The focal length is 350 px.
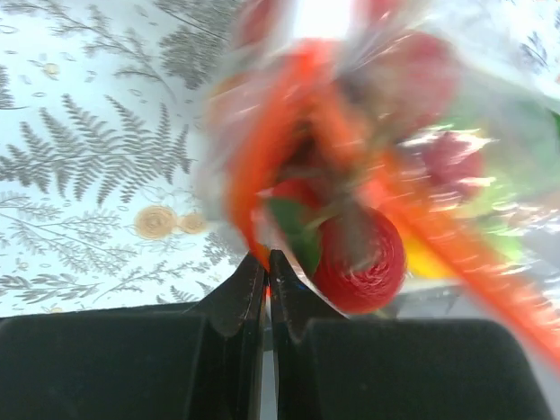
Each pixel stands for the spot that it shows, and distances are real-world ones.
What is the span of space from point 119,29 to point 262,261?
22.8 cm

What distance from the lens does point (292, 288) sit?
9.9 centimetres

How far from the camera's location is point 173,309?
42.7 cm

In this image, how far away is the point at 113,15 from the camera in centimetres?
24.9

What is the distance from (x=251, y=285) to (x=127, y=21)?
246 mm

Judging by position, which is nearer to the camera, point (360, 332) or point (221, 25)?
point (360, 332)

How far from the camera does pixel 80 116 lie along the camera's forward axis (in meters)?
0.272

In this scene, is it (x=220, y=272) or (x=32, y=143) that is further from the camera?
(x=220, y=272)

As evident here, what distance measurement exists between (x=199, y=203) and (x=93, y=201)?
0.099 metres

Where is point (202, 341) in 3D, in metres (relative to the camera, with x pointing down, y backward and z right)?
(0.012, -0.032, -0.007)

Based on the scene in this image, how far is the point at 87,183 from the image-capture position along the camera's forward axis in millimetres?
301

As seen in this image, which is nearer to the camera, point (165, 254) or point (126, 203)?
point (126, 203)

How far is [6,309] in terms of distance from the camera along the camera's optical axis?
32.7cm

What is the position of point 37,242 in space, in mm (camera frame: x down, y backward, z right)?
(29, -308, -218)

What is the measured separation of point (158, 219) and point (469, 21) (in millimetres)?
407

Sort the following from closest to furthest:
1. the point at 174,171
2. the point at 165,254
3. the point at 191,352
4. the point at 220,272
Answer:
the point at 191,352, the point at 174,171, the point at 165,254, the point at 220,272

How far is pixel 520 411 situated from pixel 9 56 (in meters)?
0.314

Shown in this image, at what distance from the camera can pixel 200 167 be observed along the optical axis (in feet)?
1.128

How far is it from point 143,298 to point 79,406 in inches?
15.78

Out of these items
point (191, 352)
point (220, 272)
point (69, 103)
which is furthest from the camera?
point (220, 272)

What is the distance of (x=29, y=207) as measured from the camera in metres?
0.289

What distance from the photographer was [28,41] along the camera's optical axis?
235 mm

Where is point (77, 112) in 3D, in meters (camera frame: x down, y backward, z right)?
(-0.076, -0.271, -0.158)
